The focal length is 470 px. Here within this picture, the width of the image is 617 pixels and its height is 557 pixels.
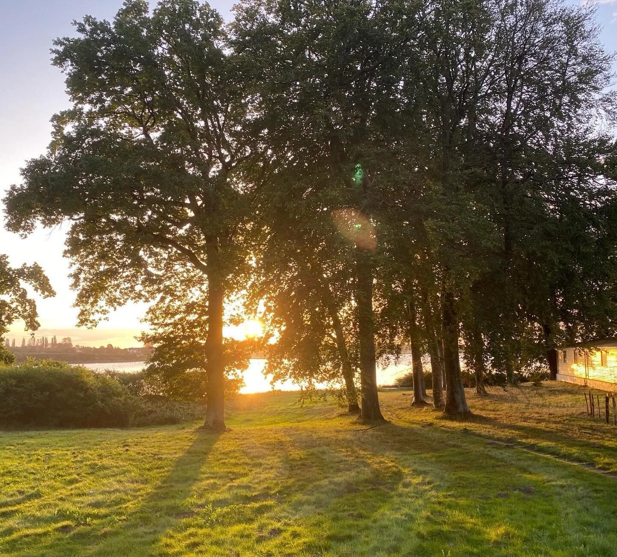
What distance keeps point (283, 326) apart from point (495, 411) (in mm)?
12917

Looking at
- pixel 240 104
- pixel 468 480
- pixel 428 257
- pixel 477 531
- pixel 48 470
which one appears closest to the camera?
pixel 477 531

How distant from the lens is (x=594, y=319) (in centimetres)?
1625

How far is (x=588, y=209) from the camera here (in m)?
16.7

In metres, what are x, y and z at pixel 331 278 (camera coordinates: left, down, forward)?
(-0.87, 0.00, 17.41)

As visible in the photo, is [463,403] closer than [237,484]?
No

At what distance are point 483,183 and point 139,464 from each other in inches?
636

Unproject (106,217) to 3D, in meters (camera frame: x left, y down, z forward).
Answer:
(8.41, -2.55, 19.48)

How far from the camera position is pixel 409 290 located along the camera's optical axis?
58.4 ft

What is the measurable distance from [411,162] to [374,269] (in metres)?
4.59

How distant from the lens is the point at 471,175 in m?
19.1

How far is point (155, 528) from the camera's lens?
792 centimetres

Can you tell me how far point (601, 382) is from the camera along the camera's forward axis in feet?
107

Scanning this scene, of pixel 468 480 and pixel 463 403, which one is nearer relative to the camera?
pixel 468 480

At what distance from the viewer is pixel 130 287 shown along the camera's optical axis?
22609 mm

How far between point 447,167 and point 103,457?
16315 mm

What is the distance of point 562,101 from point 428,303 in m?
9.88

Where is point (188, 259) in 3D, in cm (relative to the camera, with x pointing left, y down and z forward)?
(586, -94, 2283)

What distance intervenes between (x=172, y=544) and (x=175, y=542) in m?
0.07

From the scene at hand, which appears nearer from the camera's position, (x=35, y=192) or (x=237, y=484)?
(x=237, y=484)

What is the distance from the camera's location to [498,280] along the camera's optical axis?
59.1 feet

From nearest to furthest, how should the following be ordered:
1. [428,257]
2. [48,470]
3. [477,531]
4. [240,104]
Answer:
[477,531], [48,470], [428,257], [240,104]

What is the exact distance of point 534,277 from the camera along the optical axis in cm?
1716
